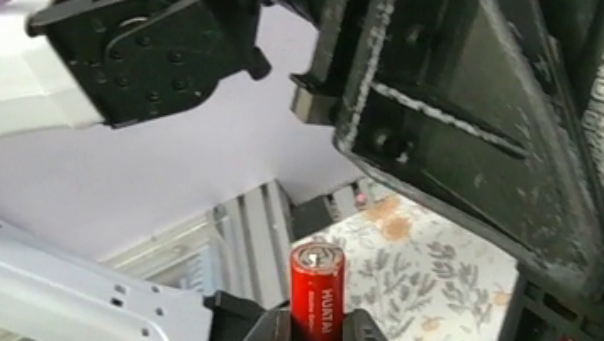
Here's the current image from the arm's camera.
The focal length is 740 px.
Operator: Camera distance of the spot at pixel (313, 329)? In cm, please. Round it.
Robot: 13
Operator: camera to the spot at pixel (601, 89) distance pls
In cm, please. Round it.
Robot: 17
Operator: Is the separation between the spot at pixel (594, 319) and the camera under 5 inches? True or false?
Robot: false
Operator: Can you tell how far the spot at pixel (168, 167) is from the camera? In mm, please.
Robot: 807
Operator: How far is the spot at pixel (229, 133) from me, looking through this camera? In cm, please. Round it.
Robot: 79
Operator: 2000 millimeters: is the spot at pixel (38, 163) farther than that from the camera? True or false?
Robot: false
